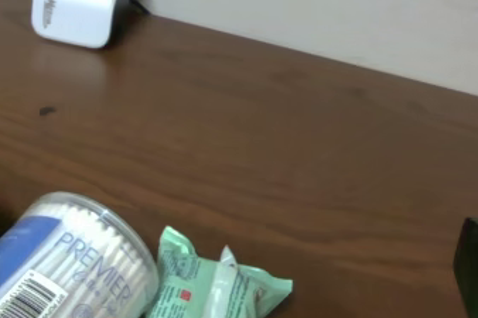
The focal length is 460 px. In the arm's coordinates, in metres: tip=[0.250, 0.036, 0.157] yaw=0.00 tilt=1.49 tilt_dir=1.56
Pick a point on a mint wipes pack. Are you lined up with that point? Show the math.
Mint wipes pack: pixel (218, 296)
Spot straight below the gripper: below the image
Error right in the image: about 0.022 m
Error up in the image: about 0.092 m
Image right, in the arm's axes = (cos(yaw), sin(yaw)) = (cos(0.00), sin(0.00)) = (1.000, 0.000)
Image up, in the arm's axes = (-sin(yaw), cos(yaw)) = (0.000, 1.000)
Move = error right * image right + error up * image up = 0.022 * (1.000, 0.000) + 0.092 * (0.000, 1.000) = (0.022, 0.092) m
Target = tip + move = (0.250, 0.036) + (0.022, 0.092) = (0.272, 0.128) m
Length of the move = sqrt(0.022^2 + 0.092^2) = 0.095 m
Lined up (within 0.02 m)? 0.095 >= 0.02, so no
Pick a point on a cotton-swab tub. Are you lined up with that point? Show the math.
Cotton-swab tub: pixel (77, 272)
Spot straight below the gripper: below the image
Error right in the image: about -0.045 m
Error up in the image: about 0.066 m
Image right, in the arm's axes = (cos(yaw), sin(yaw)) = (cos(0.00), sin(0.00)) = (1.000, 0.000)
Image up, in the arm's axes = (-sin(yaw), cos(yaw)) = (0.000, 1.000)
Move = error right * image right + error up * image up = -0.045 * (1.000, 0.000) + 0.066 * (0.000, 1.000) = (-0.045, 0.066) m
Target = tip + move = (0.250, 0.036) + (-0.045, 0.066) = (0.205, 0.102) m
Length of the move = sqrt((-0.045)^2 + 0.066^2) = 0.080 m
Lined up (within 0.02 m)? 0.080 >= 0.02, so no
